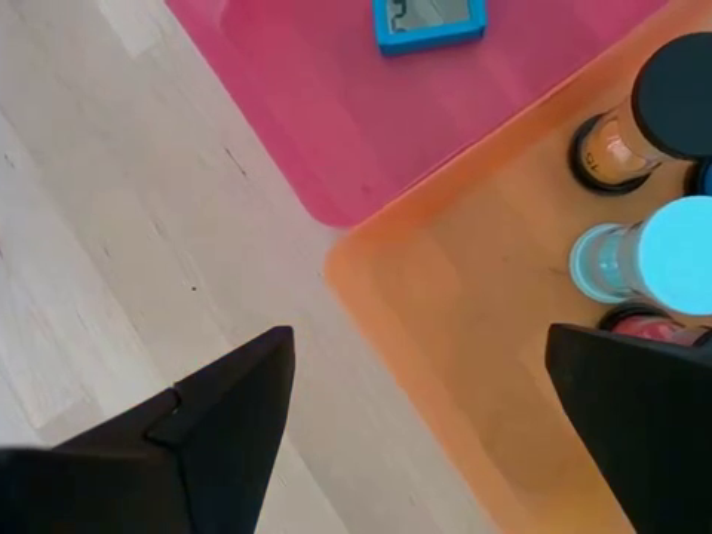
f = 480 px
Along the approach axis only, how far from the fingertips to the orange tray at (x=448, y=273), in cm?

16.8 cm in the pointing direction.

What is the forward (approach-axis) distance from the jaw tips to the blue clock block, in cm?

21.0 cm.

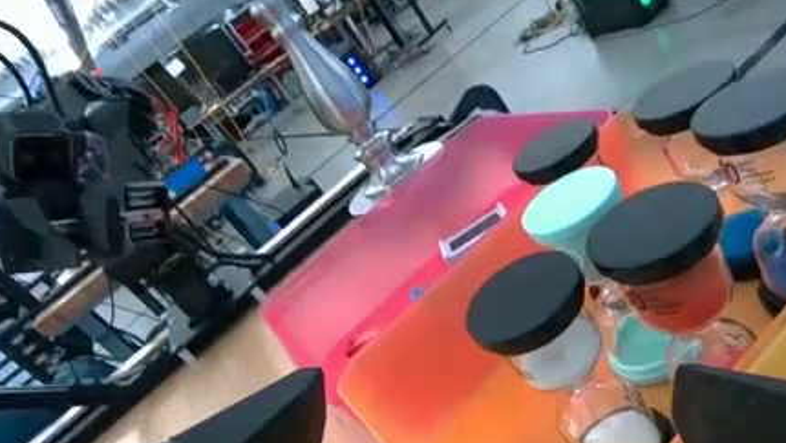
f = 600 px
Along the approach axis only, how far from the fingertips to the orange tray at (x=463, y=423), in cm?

19.5 cm in the pointing direction.

